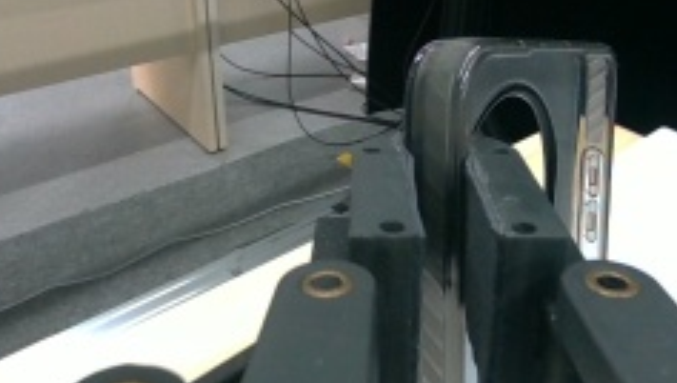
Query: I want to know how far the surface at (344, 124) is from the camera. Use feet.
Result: Approximately 6.6 ft.
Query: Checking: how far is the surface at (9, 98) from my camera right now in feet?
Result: Approximately 7.0 ft.
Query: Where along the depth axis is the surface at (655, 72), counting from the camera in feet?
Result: Approximately 3.9 ft.
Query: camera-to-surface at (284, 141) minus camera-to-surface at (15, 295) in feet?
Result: Approximately 1.7 ft.
